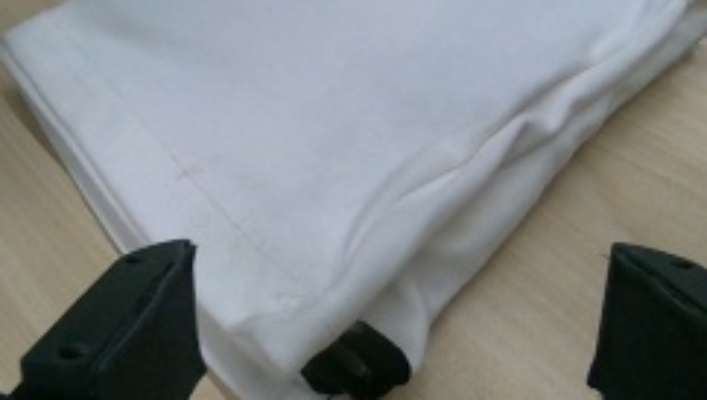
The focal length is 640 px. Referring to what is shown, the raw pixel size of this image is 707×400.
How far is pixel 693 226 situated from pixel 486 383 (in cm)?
7.2

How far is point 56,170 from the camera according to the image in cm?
20.3

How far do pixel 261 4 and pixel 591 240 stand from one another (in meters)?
0.127

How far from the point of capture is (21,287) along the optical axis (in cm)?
17.9

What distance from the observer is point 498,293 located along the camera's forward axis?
0.163 m

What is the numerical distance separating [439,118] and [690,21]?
0.277ft

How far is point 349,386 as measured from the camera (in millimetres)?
135

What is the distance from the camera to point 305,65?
0.192 m

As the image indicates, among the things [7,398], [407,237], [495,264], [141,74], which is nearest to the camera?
[7,398]

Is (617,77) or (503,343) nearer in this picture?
(503,343)

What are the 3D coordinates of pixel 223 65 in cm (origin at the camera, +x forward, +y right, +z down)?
(19.7, -4.0, -4.1)

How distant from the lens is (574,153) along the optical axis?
0.616 feet

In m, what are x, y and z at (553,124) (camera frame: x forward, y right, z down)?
(0.166, 0.051, -0.019)

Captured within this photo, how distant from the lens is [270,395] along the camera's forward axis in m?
0.148

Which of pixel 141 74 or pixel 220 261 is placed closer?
pixel 220 261

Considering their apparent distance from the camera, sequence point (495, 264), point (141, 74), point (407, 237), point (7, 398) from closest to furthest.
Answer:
point (7, 398) < point (407, 237) < point (495, 264) < point (141, 74)

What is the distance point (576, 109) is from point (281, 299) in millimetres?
94

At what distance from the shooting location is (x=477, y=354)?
0.154m

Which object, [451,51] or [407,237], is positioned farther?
[451,51]

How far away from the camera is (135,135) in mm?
181

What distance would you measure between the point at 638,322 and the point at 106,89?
0.541ft

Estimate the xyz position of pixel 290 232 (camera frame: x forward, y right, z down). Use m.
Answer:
(0.152, -0.015, 0.008)
